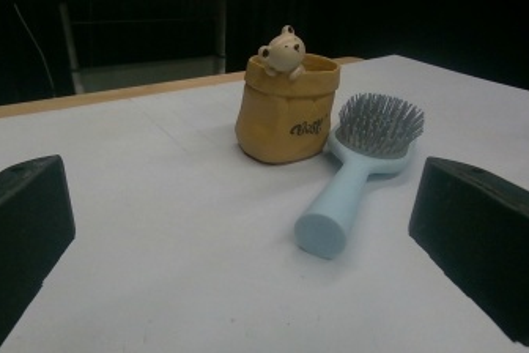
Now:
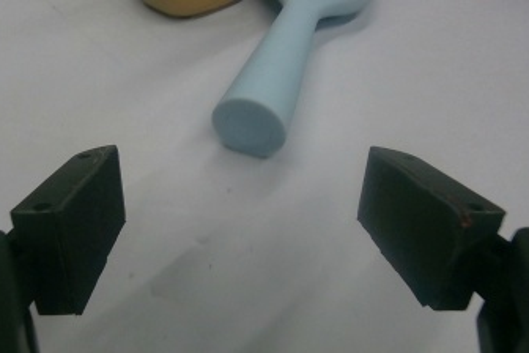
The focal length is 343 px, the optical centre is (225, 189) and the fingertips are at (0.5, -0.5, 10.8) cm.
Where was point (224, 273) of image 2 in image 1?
[299, 330]
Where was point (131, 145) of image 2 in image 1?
[232, 240]
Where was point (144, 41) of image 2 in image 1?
[243, 176]
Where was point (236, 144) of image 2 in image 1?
[309, 246]
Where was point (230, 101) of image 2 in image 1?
[309, 215]
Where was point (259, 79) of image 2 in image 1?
[329, 203]
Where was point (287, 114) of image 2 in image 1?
[348, 229]
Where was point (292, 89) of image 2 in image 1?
[351, 213]
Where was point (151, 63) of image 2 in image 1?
[248, 190]
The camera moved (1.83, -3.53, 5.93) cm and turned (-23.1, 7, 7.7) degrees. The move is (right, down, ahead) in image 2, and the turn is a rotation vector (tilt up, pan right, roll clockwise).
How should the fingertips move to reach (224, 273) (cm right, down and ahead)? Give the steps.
Same point in image 1: (299, 330)
Lens distortion: small
Without the rotation = (299, 330) rotated by (23.1, -7, -7.7) degrees = (260, 176)
Disparity in y = 176 − 273 = -97 px
Pixels from centre = 176 − 189 = -13 px
Depth = (focal length × move down − pixels from centre × move ahead) ÷ disparity = (343 × (-3.53) − (-13) × 5.93) ÷ (-97) = (-1210.79 − (-77.09)) ÷ (-97) = -1133.7 ÷ (-97) = 11.7 cm
Right of the camera = (x − centre x) × depth ÷ focal length = (224 − 225) × 11.7 ÷ 343 = 0.0 cm
Down from the camera = (y − centre y) × depth ÷ focal length = (273 − 189) × 11.7 ÷ 343 = 2.9 cm
Offset = (right, down, depth) − fingertips = (0.0, 2.9, 11.7) − (0.5, -0.5, 10.8) = (-0.5, 3.4, 0.9) cm
Between the fingers? no
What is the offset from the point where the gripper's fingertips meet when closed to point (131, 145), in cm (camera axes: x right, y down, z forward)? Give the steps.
Same point in image 1: (232, 240)
Lens distortion: small
Without the rotation = (232, 240) rotated by (23.1, -7, -7.7) degrees = (187, 101)
Disparity in x = 187 − 131 = 56 px
Pixels from centre = 187 − 225 = -38 px
Depth = (focal length × move right − pixels from centre × move ahead) ÷ disparity = (343 × 1.83 − (-38) × 5.93) ÷ 56 = (627.69 − (-225.34)) ÷ 56 = 853.03 ÷ 56 = 15.2 cm
Right of the camera = (x − centre x) × depth ÷ focal length = (131 − 225) × 15.2 ÷ 343 = -4.2 cm
Down from the camera = (y − centre y) × depth ÷ focal length = (145 − 189) × 15.2 ÷ 343 = -1.9 cm
Offset = (right, down, depth) − fingertips = (-4.2, -1.9, 15.2) − (0.5, -0.5, 10.8) = (-4.7, -1.4, 4.4) cm
Between the fingers? no
